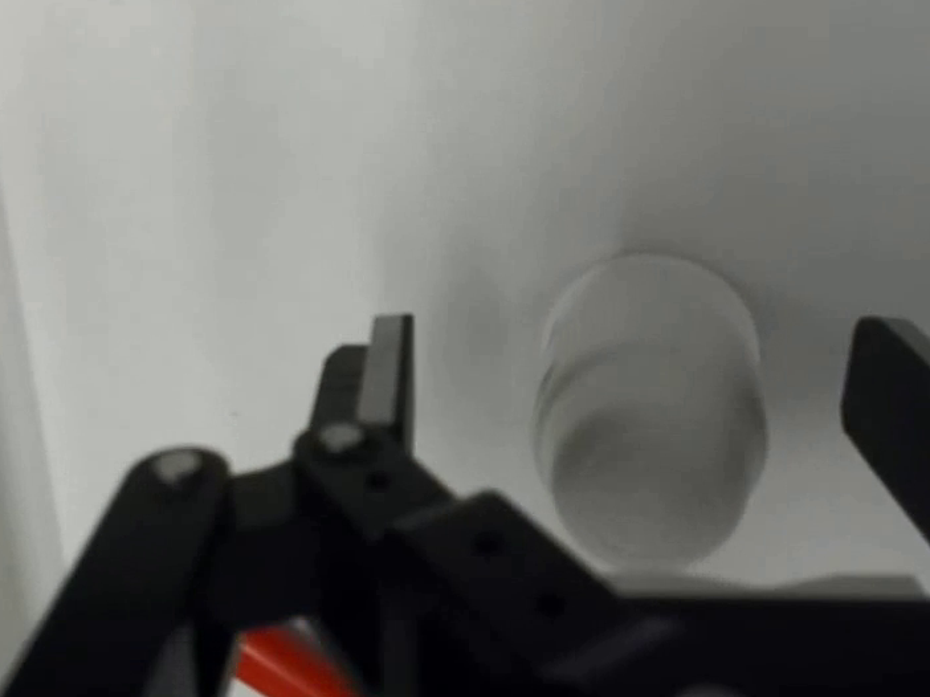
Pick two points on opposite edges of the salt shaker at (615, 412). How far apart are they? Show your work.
Real size ≈ 3.5 cm
Opposite edges: (534, 412), (763, 412)
Size in the image = 763 - 534 = 229 px
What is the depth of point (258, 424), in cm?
23.7
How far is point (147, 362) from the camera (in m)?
0.239
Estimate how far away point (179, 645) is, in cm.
8.9
